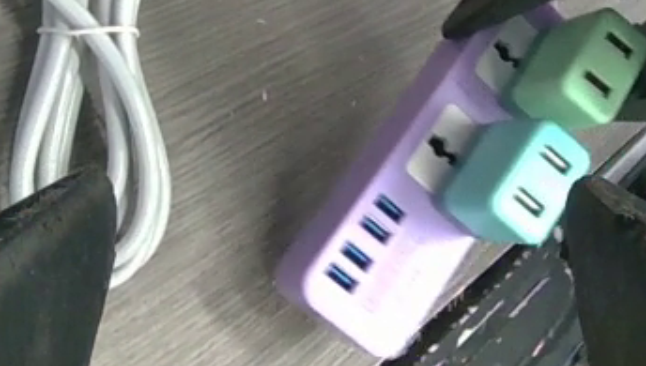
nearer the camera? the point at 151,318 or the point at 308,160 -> point at 151,318
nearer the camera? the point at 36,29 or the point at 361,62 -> point at 36,29
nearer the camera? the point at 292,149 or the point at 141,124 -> point at 141,124
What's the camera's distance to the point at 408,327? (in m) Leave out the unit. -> 0.306
